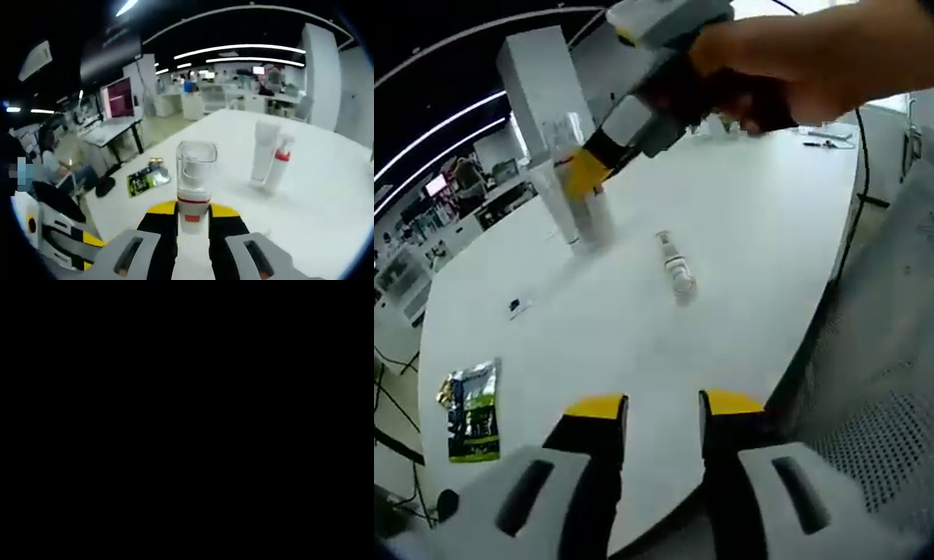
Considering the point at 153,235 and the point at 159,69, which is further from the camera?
the point at 159,69

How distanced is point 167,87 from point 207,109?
6.216 feet

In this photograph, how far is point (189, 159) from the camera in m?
0.08

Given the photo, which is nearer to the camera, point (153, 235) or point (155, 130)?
point (153, 235)

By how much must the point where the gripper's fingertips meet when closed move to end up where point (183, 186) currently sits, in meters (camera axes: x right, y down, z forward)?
(-0.019, -0.025, -0.037)

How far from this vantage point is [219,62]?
13.474ft

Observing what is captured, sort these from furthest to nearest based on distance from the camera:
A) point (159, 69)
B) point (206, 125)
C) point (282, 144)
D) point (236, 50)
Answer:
1. point (159, 69)
2. point (236, 50)
3. point (206, 125)
4. point (282, 144)

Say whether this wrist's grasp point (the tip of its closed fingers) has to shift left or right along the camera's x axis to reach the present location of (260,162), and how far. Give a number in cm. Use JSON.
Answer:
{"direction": "right", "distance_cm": 14.7}

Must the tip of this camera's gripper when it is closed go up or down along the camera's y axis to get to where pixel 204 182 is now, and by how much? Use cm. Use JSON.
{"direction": "up", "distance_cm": 2.9}

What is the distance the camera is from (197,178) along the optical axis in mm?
84

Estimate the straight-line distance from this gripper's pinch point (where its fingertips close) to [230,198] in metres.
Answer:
0.20

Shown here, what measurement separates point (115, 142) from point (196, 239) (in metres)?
2.27

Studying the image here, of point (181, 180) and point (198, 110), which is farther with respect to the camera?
point (198, 110)

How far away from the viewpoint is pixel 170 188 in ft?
1.16

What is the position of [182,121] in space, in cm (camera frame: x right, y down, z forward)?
(-31.5, -63.3, 304.7)

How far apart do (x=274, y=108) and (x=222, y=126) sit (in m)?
2.15

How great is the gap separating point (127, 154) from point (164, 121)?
63.38 inches

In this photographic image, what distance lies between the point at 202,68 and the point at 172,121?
10.015 feet

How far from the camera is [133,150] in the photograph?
1.95 meters

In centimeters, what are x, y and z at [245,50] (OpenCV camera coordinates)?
(192.3, -368.9, 336.6)

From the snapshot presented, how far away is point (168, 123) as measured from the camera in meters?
3.07

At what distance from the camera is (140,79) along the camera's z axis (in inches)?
138.71

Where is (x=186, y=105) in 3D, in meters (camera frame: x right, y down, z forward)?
(-0.200, -0.950, 2.796)

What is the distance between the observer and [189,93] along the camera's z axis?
258.6 centimetres

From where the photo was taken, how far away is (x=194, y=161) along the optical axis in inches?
3.12

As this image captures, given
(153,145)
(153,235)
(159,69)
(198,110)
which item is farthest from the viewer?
(159,69)

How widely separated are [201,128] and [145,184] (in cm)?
46.1
